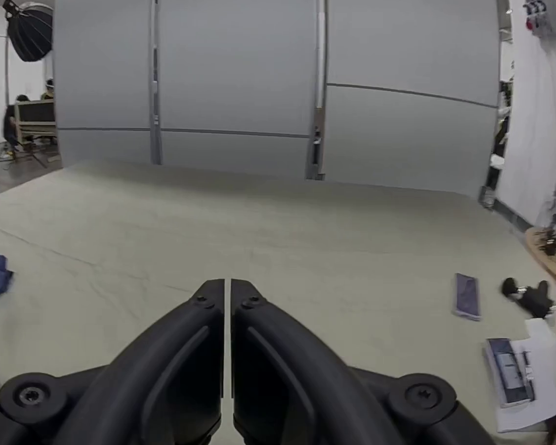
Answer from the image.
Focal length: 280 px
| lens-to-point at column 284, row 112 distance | 4.9 feet. |
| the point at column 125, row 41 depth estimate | 4.3 feet. |
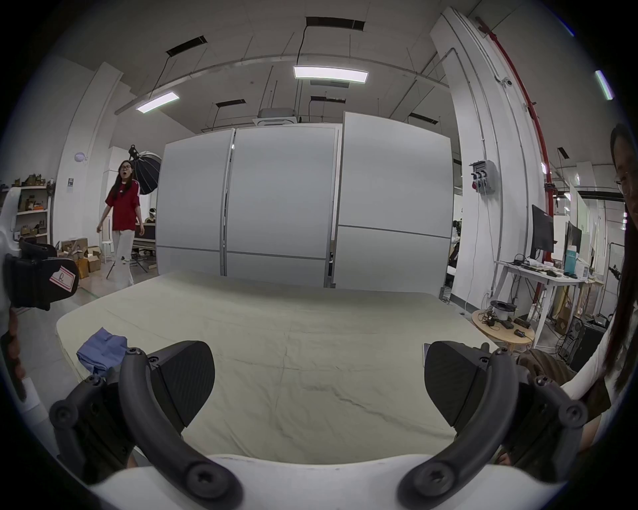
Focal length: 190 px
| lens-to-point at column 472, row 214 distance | 6.2 feet. |
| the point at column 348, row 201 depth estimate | 5.2 feet. |
